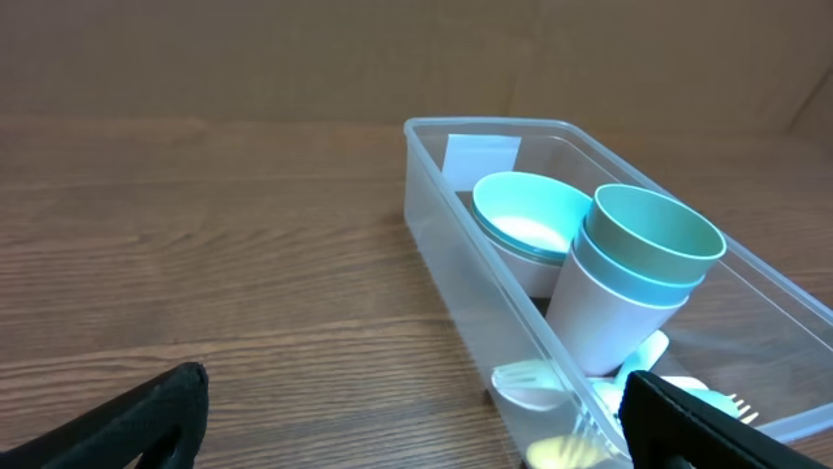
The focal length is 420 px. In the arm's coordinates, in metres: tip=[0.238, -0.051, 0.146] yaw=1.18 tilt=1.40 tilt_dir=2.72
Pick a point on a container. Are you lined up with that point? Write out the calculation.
Container: pixel (750, 331)
Going straight down, the gripper lands: below the picture
Gap right in the picture ≈ 0.236 m
Gap up in the picture ≈ 0.128 m
Picture right, in the arm's axes = (cos(yaw), sin(yaw)) = (cos(1.18), sin(1.18)) = (0.381, 0.925)
Picture up, in the arm's axes = (-sin(yaw), cos(yaw)) = (-0.925, 0.381)
Move = gap right × picture right + gap up × picture up = 0.236 × (0.381, 0.925) + 0.128 × (-0.925, 0.381) = (-0.028, 0.267) m
Target = tip + move = (0.238, -0.051) + (-0.028, 0.267) = (0.210, 0.216) m
Distance to move = √((-0.028)² + 0.267²) = 0.268 m
Lined up (within 0.02 m)? 0.268 ≥ 0.02, so no
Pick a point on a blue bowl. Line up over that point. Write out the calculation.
Blue bowl: pixel (646, 291)
Going straight down, the gripper lands: below the picture
Gap right in the picture ≈ 0.138 m
Gap up in the picture ≈ 0.113 m
Picture right, in the arm's axes = (cos(yaw), sin(yaw)) = (cos(1.18), sin(1.18)) = (0.381, 0.925)
Picture up, in the arm's axes = (-sin(yaw), cos(yaw)) = (-0.925, 0.381)
Move = gap right × picture right + gap up × picture up = 0.138 × (0.381, 0.925) + 0.113 × (-0.925, 0.381) = (-0.052, 0.171) m
Target = tip + move = (0.238, -0.051) + (-0.052, 0.171) = (0.186, 0.120) m
Distance to move = √((-0.052)² + 0.171²) = 0.179 m
Lined up before the move (within 0.02 m)? 0.179 ≥ 0.02, so no
